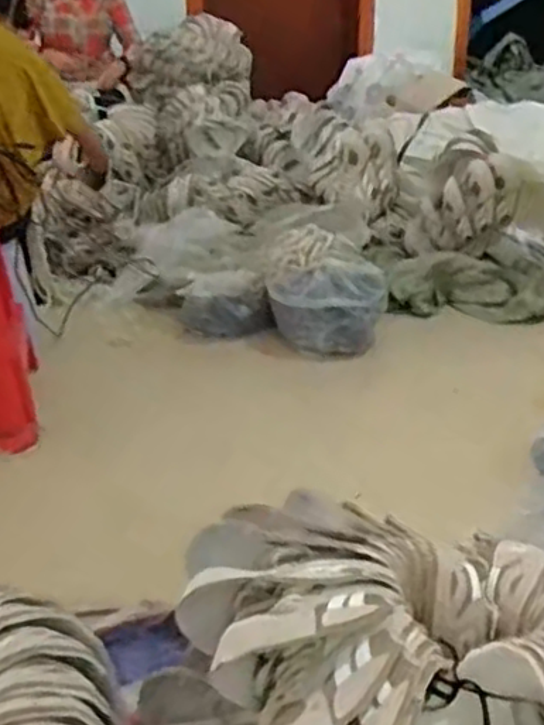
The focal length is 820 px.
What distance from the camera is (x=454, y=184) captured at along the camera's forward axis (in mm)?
1976

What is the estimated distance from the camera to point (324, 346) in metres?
1.762

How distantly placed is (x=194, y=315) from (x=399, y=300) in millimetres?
497

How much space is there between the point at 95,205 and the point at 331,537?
1.465 meters

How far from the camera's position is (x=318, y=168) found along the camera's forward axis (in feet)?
8.064

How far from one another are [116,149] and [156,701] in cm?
188.7

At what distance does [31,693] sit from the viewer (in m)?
0.808

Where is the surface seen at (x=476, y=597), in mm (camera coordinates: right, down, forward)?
(223, 253, 896)

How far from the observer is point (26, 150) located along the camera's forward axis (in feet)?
5.614

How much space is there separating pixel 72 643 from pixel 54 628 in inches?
1.00

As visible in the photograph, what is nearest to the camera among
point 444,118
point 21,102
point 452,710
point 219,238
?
point 452,710

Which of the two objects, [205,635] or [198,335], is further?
[198,335]

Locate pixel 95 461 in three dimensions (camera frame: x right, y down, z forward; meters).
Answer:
(-0.346, 0.191, 1.659)

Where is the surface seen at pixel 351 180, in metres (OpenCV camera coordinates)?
(0.214, -0.495, 2.175)

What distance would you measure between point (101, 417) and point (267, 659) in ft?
3.295

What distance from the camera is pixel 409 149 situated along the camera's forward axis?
2.253 meters

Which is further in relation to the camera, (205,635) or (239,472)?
(239,472)

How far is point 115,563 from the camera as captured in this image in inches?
66.08

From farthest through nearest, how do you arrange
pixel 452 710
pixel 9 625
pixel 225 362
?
pixel 225 362 > pixel 9 625 > pixel 452 710

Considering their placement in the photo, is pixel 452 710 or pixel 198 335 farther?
pixel 198 335

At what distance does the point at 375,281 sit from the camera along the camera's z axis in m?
1.798

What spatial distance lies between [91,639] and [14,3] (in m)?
1.535

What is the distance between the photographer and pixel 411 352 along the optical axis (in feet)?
5.688
